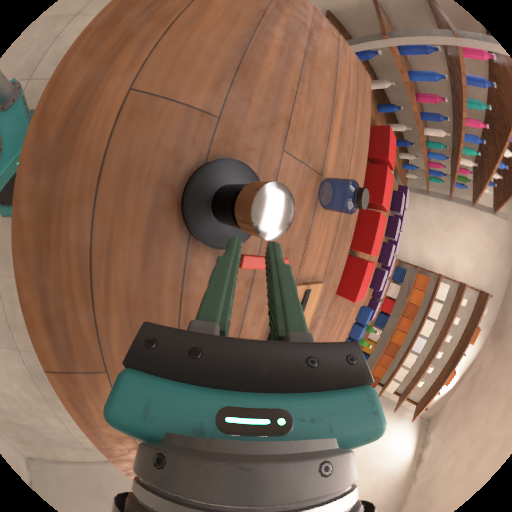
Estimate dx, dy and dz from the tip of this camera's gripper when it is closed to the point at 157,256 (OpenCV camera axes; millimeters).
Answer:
(-115, 8, 44)

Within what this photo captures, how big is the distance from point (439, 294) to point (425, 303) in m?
0.53

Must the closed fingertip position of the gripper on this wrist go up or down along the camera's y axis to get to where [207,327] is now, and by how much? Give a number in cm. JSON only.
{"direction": "down", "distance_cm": 3.5}

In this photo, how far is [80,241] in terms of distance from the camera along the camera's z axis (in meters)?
0.15

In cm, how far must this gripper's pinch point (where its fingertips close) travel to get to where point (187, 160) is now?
13.4

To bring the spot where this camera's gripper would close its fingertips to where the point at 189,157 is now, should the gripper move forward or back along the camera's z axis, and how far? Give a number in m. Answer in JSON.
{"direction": "forward", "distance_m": 0.031}

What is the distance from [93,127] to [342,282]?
4.105 ft

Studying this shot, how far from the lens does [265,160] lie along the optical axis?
0.27m

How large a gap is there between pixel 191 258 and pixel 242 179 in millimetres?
121

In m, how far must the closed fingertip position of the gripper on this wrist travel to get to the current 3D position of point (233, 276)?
0.06

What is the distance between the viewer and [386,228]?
161.0 cm

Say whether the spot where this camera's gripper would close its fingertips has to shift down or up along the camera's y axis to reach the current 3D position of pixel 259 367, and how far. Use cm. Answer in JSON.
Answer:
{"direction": "down", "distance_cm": 4.0}

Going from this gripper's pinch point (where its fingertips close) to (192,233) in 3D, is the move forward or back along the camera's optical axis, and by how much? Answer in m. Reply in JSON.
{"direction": "forward", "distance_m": 0.054}

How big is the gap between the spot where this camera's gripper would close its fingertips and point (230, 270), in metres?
0.06

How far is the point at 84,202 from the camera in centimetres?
14.0

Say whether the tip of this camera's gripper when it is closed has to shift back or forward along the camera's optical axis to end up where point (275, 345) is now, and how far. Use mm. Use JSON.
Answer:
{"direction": "back", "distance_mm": 108}

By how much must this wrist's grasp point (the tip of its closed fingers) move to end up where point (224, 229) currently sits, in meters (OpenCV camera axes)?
(-0.038, -0.027, 0.077)

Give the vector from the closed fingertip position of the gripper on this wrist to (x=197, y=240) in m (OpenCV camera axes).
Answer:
(-0.072, -0.013, 0.069)

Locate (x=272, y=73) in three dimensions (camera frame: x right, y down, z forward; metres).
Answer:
(0.027, -0.296, 0.217)

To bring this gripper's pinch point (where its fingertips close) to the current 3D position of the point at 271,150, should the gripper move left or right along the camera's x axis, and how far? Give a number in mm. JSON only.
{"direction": "right", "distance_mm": 25}
